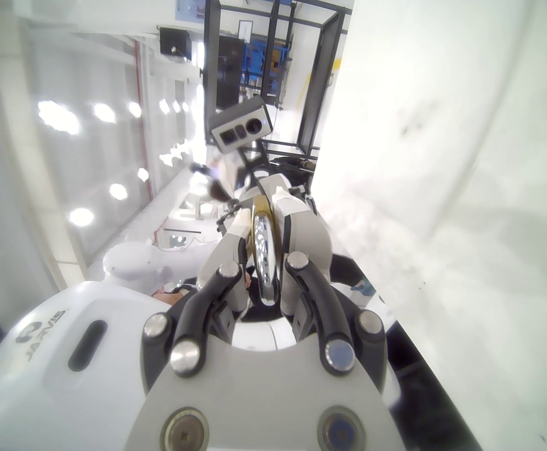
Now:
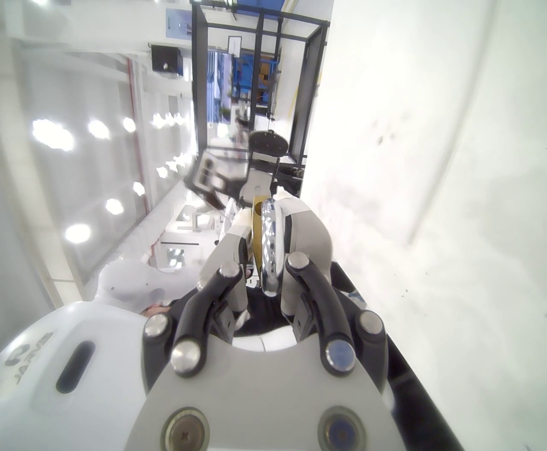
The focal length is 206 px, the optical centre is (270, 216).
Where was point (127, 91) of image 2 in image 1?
[134, 75]
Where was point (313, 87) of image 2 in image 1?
[327, 76]
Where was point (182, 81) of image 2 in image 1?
[189, 66]
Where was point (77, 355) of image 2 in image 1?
[89, 334]
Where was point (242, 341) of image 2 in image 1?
[248, 328]
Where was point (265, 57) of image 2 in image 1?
[276, 44]
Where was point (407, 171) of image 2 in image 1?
[433, 162]
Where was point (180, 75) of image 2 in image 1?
[188, 59]
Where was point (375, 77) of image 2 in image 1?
[401, 65]
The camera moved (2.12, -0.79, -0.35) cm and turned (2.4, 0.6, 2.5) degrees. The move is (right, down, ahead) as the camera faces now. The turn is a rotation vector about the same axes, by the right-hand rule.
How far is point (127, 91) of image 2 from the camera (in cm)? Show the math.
Match in image 1: (134, 75)
Lens distortion: too large to triangulate
Estimated depth ≈ 455.5 cm
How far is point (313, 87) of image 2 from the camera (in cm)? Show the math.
Match in image 1: (327, 76)
Lens distortion: small
Corrected for the turn = (327, 76) rotated by (-2.4, -0.6, -2.5) degrees = (317, 86)
Parallax in x = 317 - 313 = 4 px, too small to triangulate
Estimated depth ≈ 122.5 cm
